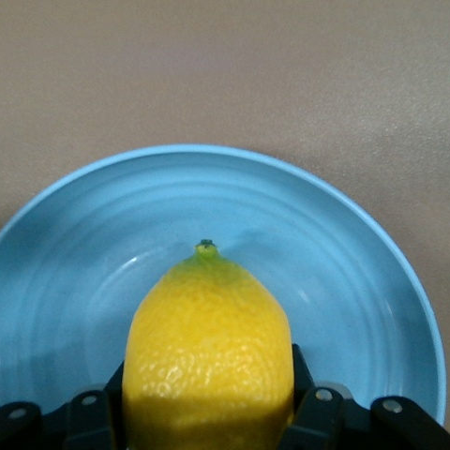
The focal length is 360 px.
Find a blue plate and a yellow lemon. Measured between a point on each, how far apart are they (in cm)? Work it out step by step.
Blue plate: pixel (51, 281), depth ≈ 15.5 cm
Yellow lemon: pixel (208, 356), depth ≈ 10.3 cm
Offset across the image ≈ 7.4 cm
Depth offset = 15.5 - 10.3 = 5.2 cm
Straight-line distance = √(offset across the image² + depth offset²) = √(7.4² + 5.2²) = 9.0 cm
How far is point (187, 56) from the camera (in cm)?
15.6
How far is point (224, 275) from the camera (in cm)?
12.2
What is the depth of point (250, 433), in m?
0.10
